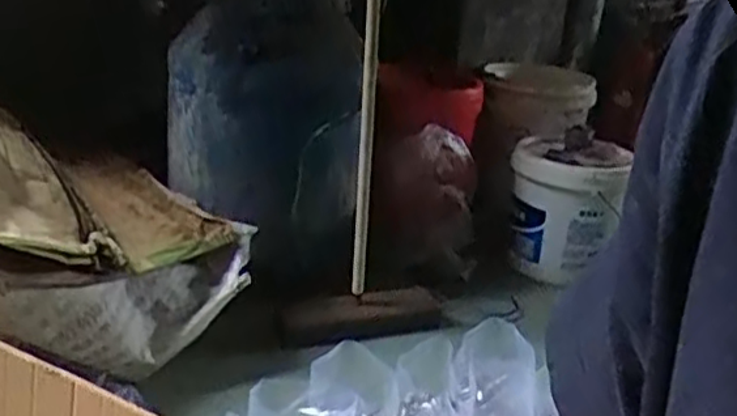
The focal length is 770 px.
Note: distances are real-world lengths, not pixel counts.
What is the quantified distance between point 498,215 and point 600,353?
56.88 inches

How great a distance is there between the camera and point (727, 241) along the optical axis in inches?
9.29

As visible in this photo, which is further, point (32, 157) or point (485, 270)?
point (485, 270)

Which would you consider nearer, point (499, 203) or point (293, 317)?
point (293, 317)

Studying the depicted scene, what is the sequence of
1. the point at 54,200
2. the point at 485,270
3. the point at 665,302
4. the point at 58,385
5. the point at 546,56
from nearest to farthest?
1. the point at 665,302
2. the point at 58,385
3. the point at 54,200
4. the point at 485,270
5. the point at 546,56

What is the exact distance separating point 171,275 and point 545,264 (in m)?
0.79

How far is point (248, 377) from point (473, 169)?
2.281 ft

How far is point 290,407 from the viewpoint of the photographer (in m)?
0.93

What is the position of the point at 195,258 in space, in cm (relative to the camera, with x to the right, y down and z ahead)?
(-27.9, 8.1, 124.8)

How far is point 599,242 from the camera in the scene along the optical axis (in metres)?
1.65

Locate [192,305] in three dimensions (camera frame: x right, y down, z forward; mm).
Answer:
(-277, 153, 1219)

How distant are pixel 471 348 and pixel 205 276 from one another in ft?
1.52

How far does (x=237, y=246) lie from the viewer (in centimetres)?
128.6

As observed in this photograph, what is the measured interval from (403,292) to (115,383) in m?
0.57

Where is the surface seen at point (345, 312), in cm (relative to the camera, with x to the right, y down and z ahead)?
(-4.2, 19.3, 143.7)

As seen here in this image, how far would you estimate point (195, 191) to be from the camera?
1421 mm

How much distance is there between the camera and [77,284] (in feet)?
3.61

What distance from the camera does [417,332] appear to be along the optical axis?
147.2 centimetres

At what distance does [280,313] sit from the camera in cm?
146.0

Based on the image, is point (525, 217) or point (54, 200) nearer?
point (54, 200)

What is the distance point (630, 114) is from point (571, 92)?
0.19 meters

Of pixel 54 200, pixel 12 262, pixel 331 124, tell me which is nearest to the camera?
pixel 12 262

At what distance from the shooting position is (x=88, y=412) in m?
0.72
